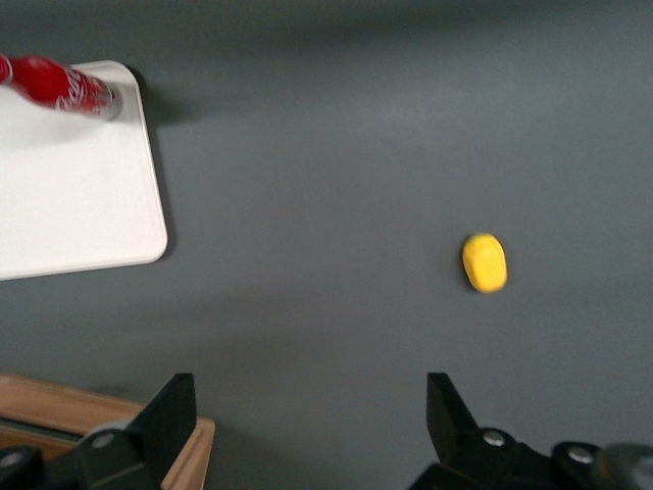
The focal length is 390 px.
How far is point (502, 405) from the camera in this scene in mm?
605

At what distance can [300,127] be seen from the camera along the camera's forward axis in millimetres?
533

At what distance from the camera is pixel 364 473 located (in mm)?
623

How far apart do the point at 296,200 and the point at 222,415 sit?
35.1 cm

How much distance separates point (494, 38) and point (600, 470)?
0.562 m

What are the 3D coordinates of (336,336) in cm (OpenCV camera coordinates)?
(0.7, 13.5, 58.3)

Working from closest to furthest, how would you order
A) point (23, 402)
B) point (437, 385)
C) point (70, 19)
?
point (437, 385), point (70, 19), point (23, 402)

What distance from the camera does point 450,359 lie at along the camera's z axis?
591 millimetres

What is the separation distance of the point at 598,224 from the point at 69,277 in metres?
0.766

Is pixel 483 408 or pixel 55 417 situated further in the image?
pixel 483 408

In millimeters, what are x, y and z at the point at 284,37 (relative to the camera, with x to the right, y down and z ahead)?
(-62, -274, 513)

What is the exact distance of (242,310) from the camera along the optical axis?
576mm

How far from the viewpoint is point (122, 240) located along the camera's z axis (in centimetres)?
55.6

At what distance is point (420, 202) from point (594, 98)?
273 mm

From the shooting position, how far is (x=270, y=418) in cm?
60.5

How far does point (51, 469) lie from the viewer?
0.094 metres

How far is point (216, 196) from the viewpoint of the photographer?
0.548 meters

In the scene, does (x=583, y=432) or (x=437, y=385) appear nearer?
(x=437, y=385)

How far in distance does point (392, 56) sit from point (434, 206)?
20.9 centimetres

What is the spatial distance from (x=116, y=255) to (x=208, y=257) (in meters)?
0.132

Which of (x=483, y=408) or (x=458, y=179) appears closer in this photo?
(x=458, y=179)

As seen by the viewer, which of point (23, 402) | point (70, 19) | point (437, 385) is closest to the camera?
point (437, 385)

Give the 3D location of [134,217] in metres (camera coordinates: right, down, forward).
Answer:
(-0.277, -0.039, 0.551)
